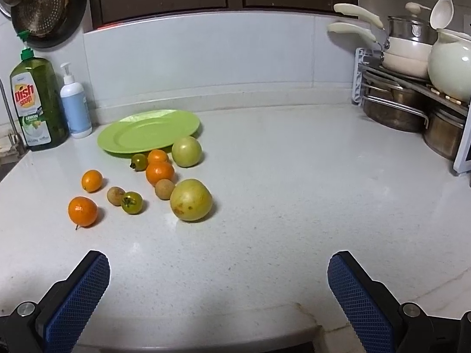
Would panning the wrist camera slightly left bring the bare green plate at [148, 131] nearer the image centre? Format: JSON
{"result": "yes"}
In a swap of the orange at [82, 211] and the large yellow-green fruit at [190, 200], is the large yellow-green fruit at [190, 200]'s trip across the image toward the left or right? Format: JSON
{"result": "left"}
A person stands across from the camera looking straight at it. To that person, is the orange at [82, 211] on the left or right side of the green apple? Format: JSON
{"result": "right"}
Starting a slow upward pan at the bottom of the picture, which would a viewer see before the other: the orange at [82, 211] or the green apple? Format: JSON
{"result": "the orange"}
